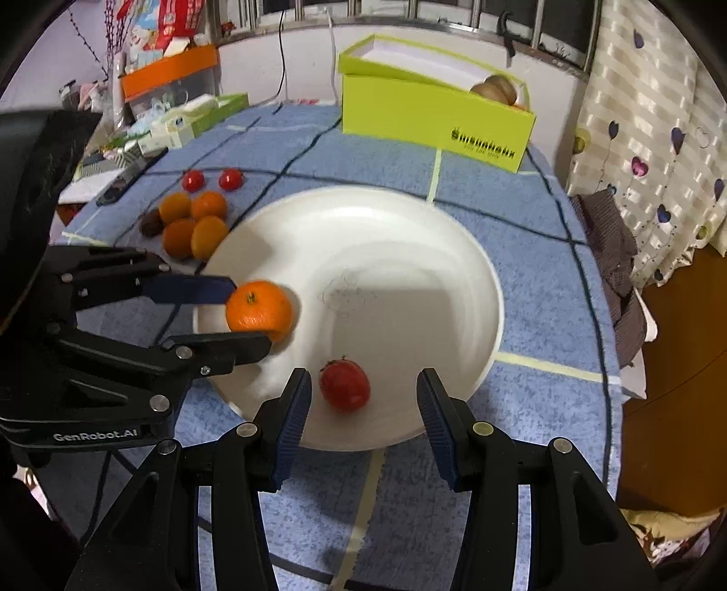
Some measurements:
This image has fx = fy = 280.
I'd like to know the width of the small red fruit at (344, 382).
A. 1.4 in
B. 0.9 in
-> B
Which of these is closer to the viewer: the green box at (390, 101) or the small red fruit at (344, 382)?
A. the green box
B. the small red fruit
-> B
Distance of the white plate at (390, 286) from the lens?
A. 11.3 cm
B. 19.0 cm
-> B
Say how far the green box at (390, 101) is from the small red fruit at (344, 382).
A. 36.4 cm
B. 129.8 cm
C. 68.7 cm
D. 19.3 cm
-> A
